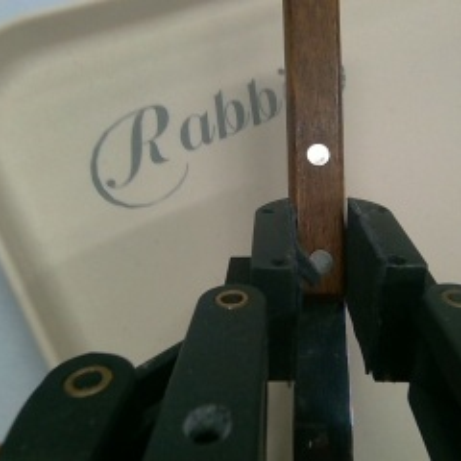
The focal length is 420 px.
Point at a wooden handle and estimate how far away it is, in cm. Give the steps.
Location: (317, 177)
Endpoints: (289, 149), (341, 148)
Size in pixels = sqrt((341 - 289)^2 + (149 - 148)^2) = 52 px
Actual size: about 1.2 cm
Depth = focal length * actual size / size in pixels = 420 * 1.2 / 52 = 9.7 cm
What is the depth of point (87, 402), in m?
0.054
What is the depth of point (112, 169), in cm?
12.8
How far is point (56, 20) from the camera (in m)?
0.129
